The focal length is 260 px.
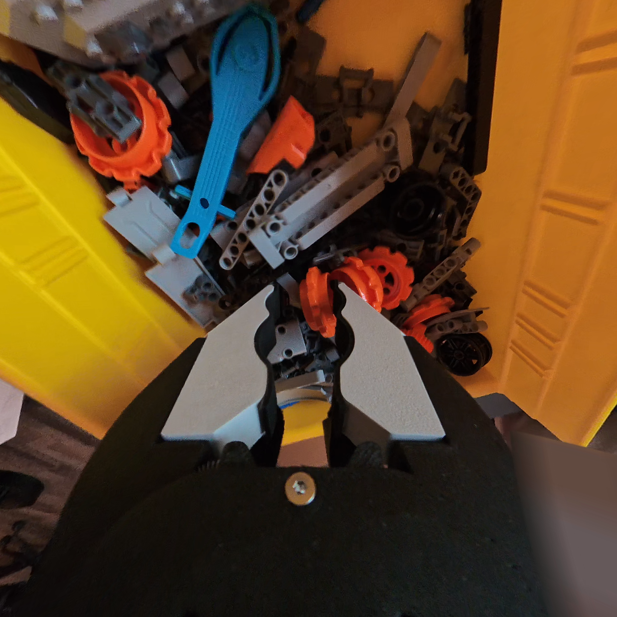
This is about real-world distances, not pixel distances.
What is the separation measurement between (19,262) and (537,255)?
0.212 m

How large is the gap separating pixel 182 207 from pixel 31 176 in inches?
2.07

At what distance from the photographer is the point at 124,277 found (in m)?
0.125

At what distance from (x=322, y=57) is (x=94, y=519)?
0.568 feet

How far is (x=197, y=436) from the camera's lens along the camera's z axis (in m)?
0.063

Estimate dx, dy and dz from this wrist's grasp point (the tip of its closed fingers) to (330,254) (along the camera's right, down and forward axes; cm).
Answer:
(1.3, -1.6, -0.6)

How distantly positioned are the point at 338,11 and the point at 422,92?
50mm

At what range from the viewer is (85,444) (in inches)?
58.83

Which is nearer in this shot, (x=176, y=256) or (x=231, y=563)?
(x=231, y=563)

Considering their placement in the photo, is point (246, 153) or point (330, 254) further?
point (330, 254)

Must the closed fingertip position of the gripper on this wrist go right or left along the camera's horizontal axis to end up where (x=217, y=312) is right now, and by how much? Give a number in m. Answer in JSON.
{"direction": "left", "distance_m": 0.056}

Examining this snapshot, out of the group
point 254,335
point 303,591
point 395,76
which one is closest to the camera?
point 303,591

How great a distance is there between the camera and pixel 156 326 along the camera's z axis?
0.137 metres

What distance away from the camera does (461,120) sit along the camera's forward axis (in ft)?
0.406

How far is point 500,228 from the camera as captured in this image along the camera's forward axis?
0.140m

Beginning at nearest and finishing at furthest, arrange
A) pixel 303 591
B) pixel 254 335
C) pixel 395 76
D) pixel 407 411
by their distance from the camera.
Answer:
pixel 303 591, pixel 407 411, pixel 254 335, pixel 395 76

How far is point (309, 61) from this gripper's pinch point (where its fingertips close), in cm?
10.2

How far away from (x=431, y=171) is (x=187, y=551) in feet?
0.555

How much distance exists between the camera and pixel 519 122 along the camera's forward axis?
0.111 meters

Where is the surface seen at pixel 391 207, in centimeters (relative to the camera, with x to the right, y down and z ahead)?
(4.6, -5.5, 14.3)

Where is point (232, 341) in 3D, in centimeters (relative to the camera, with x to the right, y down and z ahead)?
(-2.7, 1.2, 9.2)

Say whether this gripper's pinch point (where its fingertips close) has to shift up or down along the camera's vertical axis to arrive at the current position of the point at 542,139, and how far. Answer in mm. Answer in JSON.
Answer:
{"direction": "up", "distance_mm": 54}

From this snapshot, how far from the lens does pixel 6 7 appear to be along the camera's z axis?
0.206 feet

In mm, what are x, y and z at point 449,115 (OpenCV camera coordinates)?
(66, -90, 121)

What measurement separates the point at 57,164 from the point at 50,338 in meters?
0.072

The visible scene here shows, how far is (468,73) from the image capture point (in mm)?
116

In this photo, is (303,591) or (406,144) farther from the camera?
(406,144)
